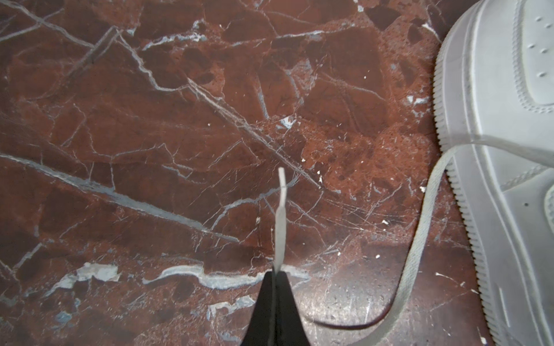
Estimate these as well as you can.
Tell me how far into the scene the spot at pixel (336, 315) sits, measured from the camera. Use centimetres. Approximately 14.8 centimetres.
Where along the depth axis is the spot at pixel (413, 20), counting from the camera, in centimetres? Approximately 17.7 centimetres.
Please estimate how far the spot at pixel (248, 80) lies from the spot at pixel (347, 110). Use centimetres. Approximately 8.8 centimetres.
